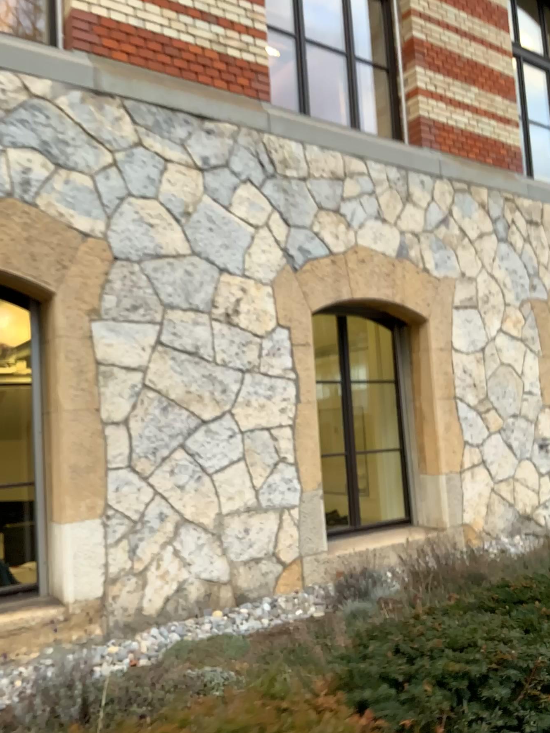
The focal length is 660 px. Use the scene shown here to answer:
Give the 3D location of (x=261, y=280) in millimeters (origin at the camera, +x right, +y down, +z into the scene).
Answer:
(-100, -633, 4880)

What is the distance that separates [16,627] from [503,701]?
3046mm

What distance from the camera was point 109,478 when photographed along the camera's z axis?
4.11m

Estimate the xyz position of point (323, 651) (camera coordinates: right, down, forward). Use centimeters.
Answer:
(11, 65, 151)

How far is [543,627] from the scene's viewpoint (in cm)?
154

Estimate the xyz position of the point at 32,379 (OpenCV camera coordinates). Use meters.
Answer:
(-1.53, 0.08, 4.18)

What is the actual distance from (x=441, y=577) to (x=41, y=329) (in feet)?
9.46

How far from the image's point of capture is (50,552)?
4.03 metres

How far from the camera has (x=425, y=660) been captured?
4.59 feet

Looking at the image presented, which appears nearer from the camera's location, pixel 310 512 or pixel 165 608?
pixel 165 608

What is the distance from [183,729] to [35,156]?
11.9 feet

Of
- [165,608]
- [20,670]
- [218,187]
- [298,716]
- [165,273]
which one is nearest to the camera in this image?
[298,716]

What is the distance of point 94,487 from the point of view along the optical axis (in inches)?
157

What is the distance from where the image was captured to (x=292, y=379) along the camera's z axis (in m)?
4.93

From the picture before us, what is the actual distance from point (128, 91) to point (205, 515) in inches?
112

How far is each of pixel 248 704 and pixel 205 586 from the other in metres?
3.06

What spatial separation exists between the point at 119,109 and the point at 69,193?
0.70 metres

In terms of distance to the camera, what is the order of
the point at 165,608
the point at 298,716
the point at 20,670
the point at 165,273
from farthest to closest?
1. the point at 165,273
2. the point at 165,608
3. the point at 20,670
4. the point at 298,716

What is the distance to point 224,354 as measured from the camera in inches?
182

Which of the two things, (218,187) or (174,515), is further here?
(218,187)

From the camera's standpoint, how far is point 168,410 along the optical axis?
14.2 feet

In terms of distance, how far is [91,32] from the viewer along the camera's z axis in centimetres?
437

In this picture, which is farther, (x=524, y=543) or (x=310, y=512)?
(x=310, y=512)
